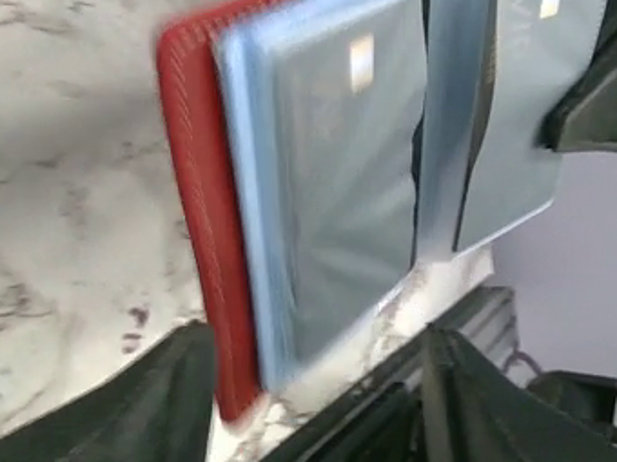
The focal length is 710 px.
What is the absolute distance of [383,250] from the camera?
0.193m

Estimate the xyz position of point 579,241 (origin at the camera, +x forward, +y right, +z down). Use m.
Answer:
(0.729, 0.284, 0.011)

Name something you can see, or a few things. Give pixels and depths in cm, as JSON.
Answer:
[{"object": "card holder", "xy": [191, 173], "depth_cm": 13.6}, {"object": "credit card", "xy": [536, 82], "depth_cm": 20.3}]

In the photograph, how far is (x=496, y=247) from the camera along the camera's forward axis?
30.34 inches

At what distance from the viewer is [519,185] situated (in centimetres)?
22.3

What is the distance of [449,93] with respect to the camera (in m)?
0.192

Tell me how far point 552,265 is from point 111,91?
58.2 centimetres

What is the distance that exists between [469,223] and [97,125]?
146 millimetres

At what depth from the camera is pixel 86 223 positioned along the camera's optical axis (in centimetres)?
26.7

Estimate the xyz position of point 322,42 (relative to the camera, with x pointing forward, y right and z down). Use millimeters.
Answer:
(143, 3, -38)

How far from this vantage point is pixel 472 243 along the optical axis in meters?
0.222

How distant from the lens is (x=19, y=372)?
240 mm

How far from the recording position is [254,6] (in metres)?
0.137

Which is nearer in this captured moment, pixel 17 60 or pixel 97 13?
pixel 17 60

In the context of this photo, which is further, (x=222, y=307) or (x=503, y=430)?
(x=222, y=307)

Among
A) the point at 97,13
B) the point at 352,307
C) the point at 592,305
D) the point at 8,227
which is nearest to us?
the point at 352,307

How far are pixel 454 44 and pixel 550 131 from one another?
52 millimetres

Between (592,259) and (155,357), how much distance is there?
0.686 meters
